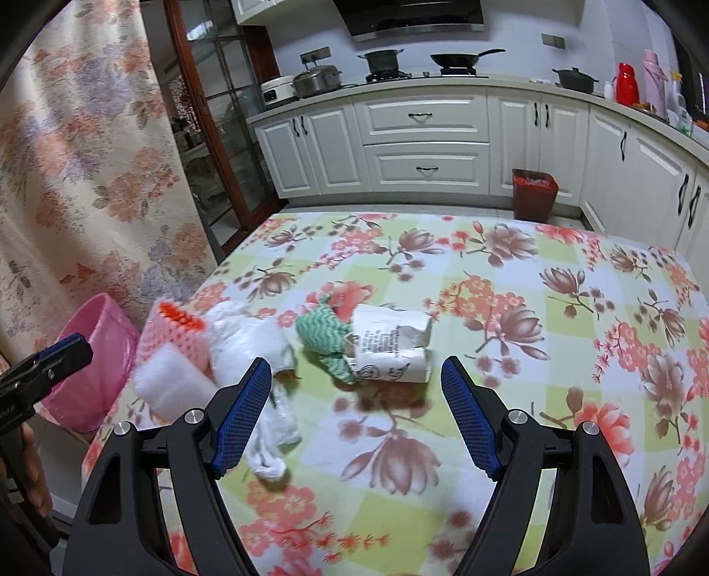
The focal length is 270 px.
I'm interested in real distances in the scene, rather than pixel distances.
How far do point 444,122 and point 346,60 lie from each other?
1.013 meters

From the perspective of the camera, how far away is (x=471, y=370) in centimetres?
20.5

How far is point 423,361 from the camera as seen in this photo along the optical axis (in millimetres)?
180

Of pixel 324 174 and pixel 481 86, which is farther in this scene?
pixel 324 174

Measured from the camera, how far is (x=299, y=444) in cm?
19.0

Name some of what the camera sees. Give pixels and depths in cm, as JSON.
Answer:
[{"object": "white cabinets", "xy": [426, 146], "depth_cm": 134.6}, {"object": "crumpled printed paper wrapper", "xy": [390, 350], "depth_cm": 18.5}, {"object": "white plastic bag", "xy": [253, 346], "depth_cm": 20.5}, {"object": "brown bin", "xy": [534, 195], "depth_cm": 109.4}, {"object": "green zigzag cloth", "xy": [328, 337], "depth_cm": 22.5}]

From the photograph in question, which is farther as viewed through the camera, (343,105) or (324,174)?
(324,174)

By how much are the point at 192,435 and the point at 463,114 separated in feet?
5.165

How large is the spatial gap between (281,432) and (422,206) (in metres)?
1.651

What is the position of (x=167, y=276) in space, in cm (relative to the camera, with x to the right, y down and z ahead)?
(-46.0, -3.9, 55.1)

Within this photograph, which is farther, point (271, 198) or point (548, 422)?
point (271, 198)

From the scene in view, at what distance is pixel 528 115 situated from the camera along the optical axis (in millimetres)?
975

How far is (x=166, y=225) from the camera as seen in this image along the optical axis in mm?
534

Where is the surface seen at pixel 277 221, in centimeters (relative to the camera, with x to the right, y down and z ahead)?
(-14.8, -13.4, 48.9)

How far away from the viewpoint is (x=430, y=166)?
4.673 ft

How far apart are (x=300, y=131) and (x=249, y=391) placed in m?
1.818

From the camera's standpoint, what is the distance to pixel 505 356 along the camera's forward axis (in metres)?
0.206

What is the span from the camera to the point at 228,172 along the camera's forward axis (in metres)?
1.676
